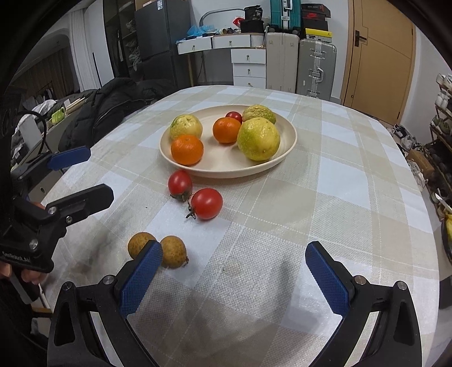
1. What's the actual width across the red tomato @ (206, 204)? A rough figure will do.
around 3 cm
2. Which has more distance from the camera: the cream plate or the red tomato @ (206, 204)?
the cream plate
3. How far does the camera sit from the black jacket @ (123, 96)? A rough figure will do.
around 58 cm
